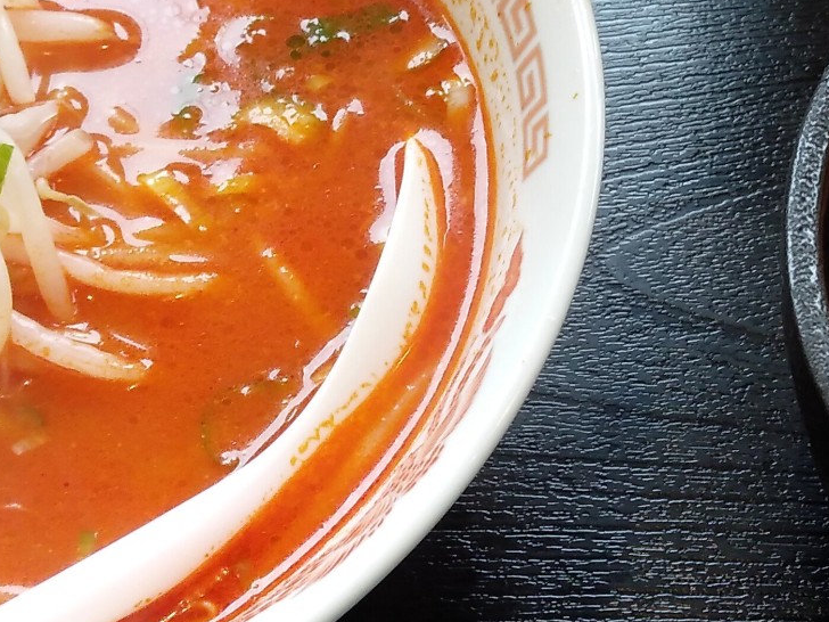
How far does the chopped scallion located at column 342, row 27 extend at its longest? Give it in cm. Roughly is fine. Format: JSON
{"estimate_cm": 2}

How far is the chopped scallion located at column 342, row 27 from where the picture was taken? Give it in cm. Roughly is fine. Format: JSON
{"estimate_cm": 33}

